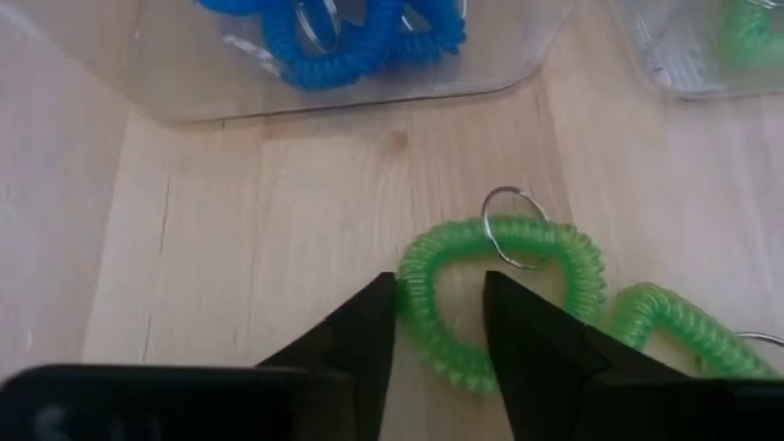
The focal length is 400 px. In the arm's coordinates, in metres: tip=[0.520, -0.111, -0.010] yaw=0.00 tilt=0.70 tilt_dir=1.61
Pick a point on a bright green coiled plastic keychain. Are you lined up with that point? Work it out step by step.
Bright green coiled plastic keychain: at (516, 233)
Spot straight below the gripper: (432, 293)
Offset right in the picture ~ 0.019 m
Offset up in the picture ~ 0.011 m
Picture right, in the arm's axes = (cos(yaw), sin(yaw)) = (cos(0.00), sin(0.00)) = (1.000, 0.000)
Picture up, in the arm's axes = (-sin(yaw), cos(yaw)) = (0.000, 1.000)
Move = offset right * picture right + offset up * picture up = 0.019 * (1.000, 0.000) + 0.011 * (0.000, 1.000) = (0.019, 0.011) m
Goal = tip + move = (0.520, -0.111) + (0.019, 0.011) = (0.539, -0.100) m
Distance to move = sqrt(0.019**2 + 0.011**2) = 0.022 m
Lined up (within 0.02 m)? 0.022 >= 0.02, so no
